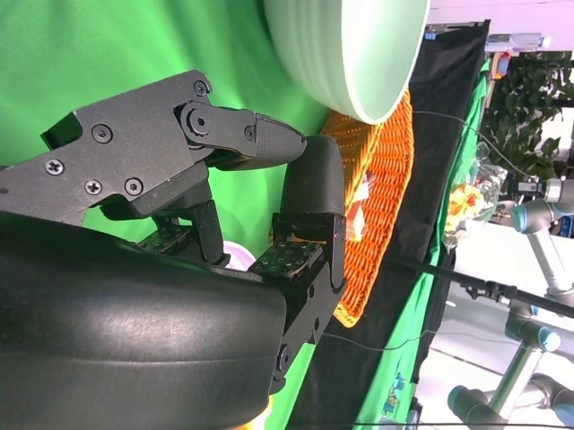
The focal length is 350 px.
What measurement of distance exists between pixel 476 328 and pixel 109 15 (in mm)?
1697

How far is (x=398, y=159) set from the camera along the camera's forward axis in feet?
1.732

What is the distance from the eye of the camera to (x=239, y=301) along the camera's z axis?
0.290ft

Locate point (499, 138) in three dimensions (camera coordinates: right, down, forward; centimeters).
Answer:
(226.3, -82.8, 375.8)

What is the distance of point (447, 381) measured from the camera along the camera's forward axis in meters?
1.623

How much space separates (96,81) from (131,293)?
6.37 inches

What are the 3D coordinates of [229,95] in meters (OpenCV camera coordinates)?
(-0.050, -0.095, 0.278)

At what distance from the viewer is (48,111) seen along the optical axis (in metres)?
0.166

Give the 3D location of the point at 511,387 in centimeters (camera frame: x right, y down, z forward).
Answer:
(77.0, 60.7, 120.3)

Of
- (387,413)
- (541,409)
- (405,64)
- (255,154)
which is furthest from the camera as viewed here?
(541,409)

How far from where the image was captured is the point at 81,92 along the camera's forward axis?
0.178 meters

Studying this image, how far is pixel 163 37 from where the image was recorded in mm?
215

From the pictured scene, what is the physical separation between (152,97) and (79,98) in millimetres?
106

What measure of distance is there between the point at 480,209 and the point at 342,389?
0.611m

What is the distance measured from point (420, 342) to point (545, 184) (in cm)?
62.5

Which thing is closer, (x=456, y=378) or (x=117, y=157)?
(x=117, y=157)

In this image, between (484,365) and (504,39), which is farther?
(484,365)

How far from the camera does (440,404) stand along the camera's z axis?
62.76 inches

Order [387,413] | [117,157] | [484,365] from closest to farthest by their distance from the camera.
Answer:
[117,157], [387,413], [484,365]

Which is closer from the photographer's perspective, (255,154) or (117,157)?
(117,157)

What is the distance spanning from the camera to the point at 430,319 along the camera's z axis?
1.163 metres

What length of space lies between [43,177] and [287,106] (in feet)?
0.987

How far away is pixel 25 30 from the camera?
151mm
